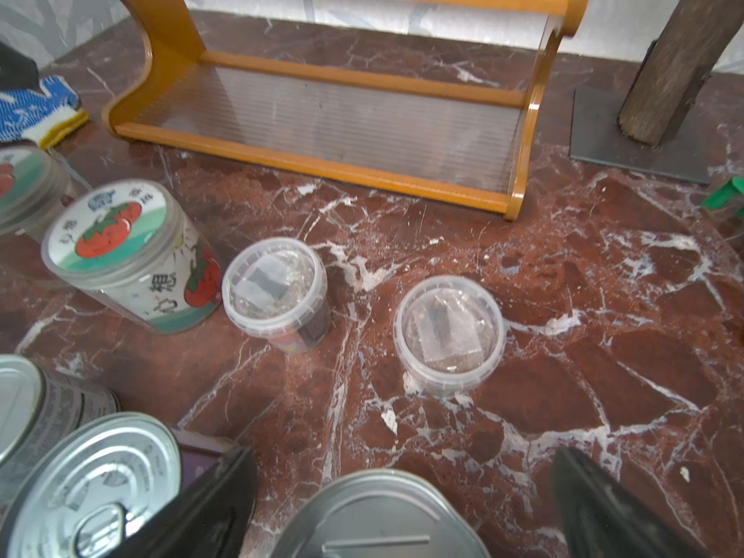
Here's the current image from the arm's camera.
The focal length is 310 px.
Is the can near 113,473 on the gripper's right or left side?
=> Left
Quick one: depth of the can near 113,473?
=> 0.147m
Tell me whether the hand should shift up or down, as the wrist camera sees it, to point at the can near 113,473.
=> Down
